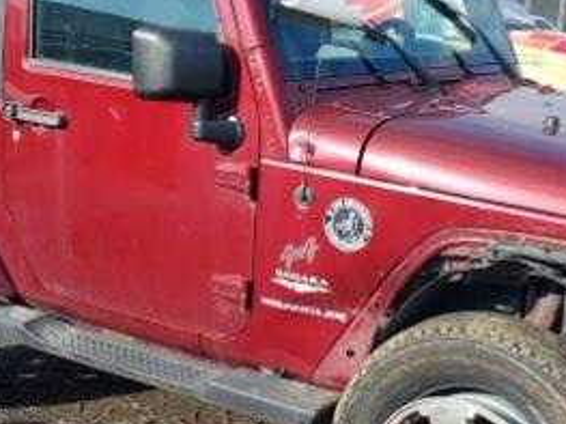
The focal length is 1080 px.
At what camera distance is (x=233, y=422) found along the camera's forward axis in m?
4.54

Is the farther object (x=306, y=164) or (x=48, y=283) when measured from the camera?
(x=48, y=283)

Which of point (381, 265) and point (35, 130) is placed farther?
point (35, 130)

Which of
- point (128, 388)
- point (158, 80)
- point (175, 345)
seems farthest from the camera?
point (128, 388)

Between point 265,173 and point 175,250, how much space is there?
48 cm

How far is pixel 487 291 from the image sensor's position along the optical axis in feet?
11.2

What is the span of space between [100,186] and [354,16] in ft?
3.48

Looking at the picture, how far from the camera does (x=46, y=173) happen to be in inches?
157

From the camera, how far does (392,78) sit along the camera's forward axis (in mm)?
3801

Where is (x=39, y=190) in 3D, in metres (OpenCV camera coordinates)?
(-0.89, -0.08, 4.02)

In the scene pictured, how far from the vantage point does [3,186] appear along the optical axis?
4.13 meters

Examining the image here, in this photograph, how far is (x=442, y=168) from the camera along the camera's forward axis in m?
3.16

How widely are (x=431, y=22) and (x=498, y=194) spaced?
1273mm

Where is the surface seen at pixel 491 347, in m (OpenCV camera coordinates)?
(0.59, 0.38, 3.00)

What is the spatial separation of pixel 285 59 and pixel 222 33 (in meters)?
0.22

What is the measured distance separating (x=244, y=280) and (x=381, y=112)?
2.32 ft

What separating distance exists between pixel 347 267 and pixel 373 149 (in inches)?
14.9

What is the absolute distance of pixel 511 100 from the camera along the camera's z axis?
12.8ft

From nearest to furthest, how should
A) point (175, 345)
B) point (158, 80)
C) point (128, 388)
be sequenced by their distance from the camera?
point (158, 80), point (175, 345), point (128, 388)

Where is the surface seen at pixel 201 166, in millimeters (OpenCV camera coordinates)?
(-266, -146, 3565)

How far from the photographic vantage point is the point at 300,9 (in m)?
3.51

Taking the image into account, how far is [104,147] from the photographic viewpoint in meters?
3.79

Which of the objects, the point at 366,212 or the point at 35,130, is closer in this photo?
the point at 366,212
